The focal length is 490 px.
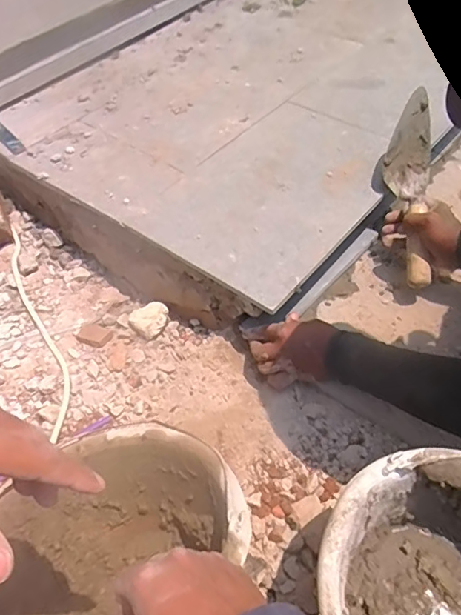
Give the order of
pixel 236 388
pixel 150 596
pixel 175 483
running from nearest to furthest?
pixel 150 596 < pixel 175 483 < pixel 236 388

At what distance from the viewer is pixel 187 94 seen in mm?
1049

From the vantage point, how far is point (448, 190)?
3.082ft

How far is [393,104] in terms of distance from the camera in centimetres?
95.8

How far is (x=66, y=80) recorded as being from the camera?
43.02 inches

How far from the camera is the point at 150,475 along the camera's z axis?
1.829ft

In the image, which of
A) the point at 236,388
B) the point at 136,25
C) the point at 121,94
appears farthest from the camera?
the point at 136,25

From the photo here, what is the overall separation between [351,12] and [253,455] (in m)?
1.160

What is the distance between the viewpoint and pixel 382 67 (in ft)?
3.439

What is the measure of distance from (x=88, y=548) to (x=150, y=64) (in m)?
1.013

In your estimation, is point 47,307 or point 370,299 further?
point 47,307

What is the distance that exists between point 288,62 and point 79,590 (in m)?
1.074

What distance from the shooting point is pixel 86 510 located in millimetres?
557

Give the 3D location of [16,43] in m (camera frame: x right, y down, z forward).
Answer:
(-0.453, -0.560, 1.046)

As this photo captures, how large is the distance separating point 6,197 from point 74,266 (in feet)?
0.782

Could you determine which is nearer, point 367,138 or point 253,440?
point 253,440

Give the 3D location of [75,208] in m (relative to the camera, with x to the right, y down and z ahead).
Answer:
(-0.274, -0.175, 0.874)

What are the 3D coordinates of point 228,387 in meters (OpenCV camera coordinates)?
(-0.003, 0.118, 0.727)

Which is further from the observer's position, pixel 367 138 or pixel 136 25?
pixel 136 25

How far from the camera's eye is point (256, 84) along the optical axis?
3.476 feet

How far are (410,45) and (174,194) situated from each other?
26.83 inches

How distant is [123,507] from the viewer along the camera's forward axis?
0.570 m

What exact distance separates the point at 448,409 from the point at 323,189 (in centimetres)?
45.1
